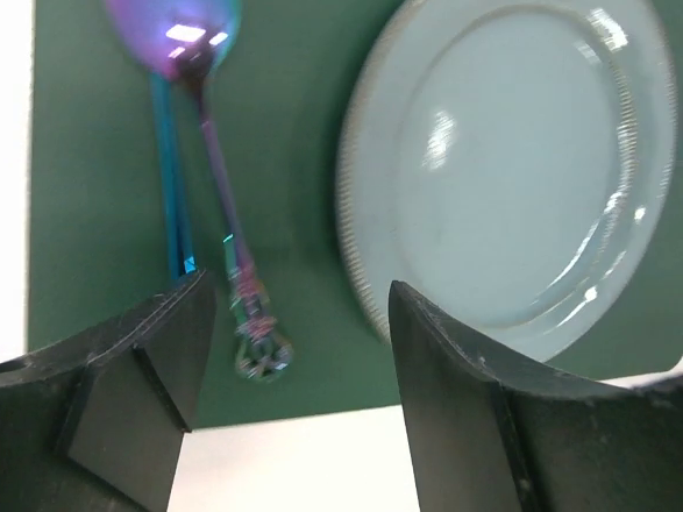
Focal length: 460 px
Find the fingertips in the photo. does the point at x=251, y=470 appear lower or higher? The point at x=251, y=470 is lower in the photo.
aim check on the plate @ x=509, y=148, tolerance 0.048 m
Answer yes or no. no
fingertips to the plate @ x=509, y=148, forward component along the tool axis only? The fingertips would draw even with the plate @ x=509, y=148 after a forward move of 0.10 m.
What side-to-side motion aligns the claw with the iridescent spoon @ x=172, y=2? Measured left/right from the fingertips, the iridescent spoon @ x=172, y=2 sits 0.05 m left.
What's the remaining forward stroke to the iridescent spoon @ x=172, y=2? Counting only the direction the gripper points, the iridescent spoon @ x=172, y=2 is ahead of the jaw tips by 0.08 m.
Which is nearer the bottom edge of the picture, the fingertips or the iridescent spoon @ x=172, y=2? The fingertips are closer to the bottom edge than the iridescent spoon @ x=172, y=2.
